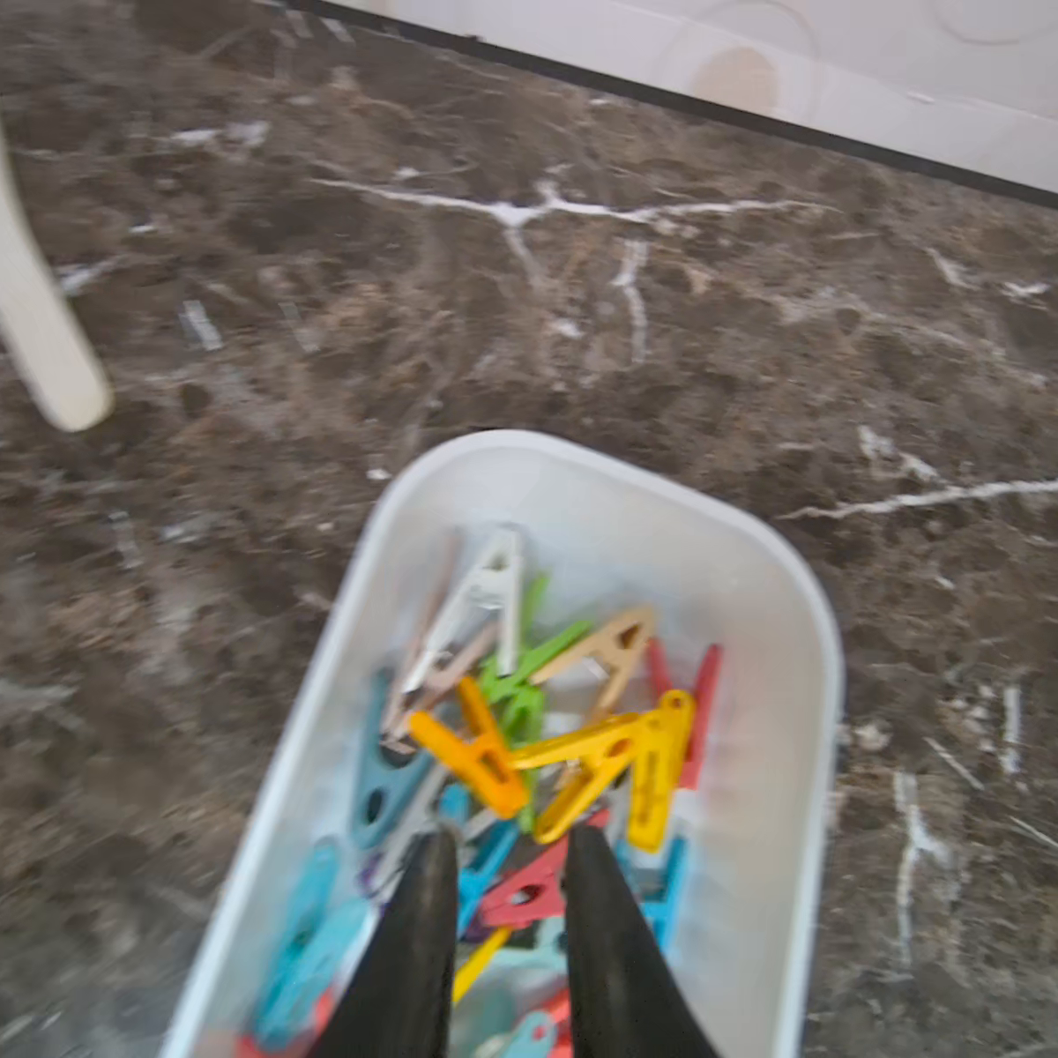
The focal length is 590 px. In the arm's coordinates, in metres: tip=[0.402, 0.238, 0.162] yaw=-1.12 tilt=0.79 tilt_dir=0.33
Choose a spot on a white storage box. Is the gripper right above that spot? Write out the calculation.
White storage box: at (626, 538)
Going straight down, the gripper lands at: (469, 795)
Gap right in the image ≈ 0.061 m
Gap up in the image ≈ 0.089 m
Image right, in the arm's axes = (cos(yaw), sin(yaw)) = (cos(-1.12), sin(-1.12)) = (0.436, -0.900)
Image up, in the arm's axes = (-sin(yaw), cos(yaw)) = (0.900, 0.436)
Move = gap right × image right + gap up × image up = 0.061 × (0.436, -0.900) + 0.089 × (0.900, 0.436) = (0.107, -0.016) m
Target = tip + move = (0.402, 0.238) + (0.107, -0.016) = (0.509, 0.222) m
Length of the move = √(0.107² + (-0.016)²) = 0.108 m
Lined up (within 0.02 m)? 0.108 ≥ 0.02, so no
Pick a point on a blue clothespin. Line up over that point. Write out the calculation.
Blue clothespin: at (384, 787)
Going straight down, the gripper lands at: (469, 795)
Gap right in the image ≈ -0.030 m
Gap up in the image ≈ 0.001 m
Image right, in the arm's axes = (cos(yaw), sin(yaw)) = (cos(-1.12), sin(-1.12)) = (0.436, -0.900)
Image up, in the arm's axes = (-sin(yaw), cos(yaw)) = (0.900, 0.436)
Move = gap right × image right + gap up × image up = -0.030 × (0.436, -0.900) + 0.001 × (0.900, 0.436) = (-0.012, 0.027) m
Target = tip + move = (0.402, 0.238) + (-0.012, 0.027) = (0.390, 0.265) m
Length of the move = √((-0.012)² + 0.027²) = 0.030 m
Lined up already (within 0.02 m)? 0.030 ≥ 0.02, so no
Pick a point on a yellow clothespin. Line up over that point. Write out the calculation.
Yellow clothespin: at (620, 637)
Going straight down, the gripper lands at: (469, 795)
Gap right in the image ≈ 0.064 m
Gap up in the image ≈ 0.056 m
Image right, in the arm's axes = (cos(yaw), sin(yaw)) = (cos(-1.12), sin(-1.12)) = (0.436, -0.900)
Image up, in the arm's axes = (-sin(yaw), cos(yaw)) = (0.900, 0.436)
Move = gap right × image right + gap up × image up = 0.064 × (0.436, -0.900) + 0.056 × (0.900, 0.436) = (0.078, -0.033) m
Target = tip + move = (0.402, 0.238) + (0.078, -0.033) = (0.480, 0.205) m
Length of the move = √(0.078² + (-0.033)²) = 0.085 m
Lined up already (within 0.02 m)? 0.085 ≥ 0.02, so no
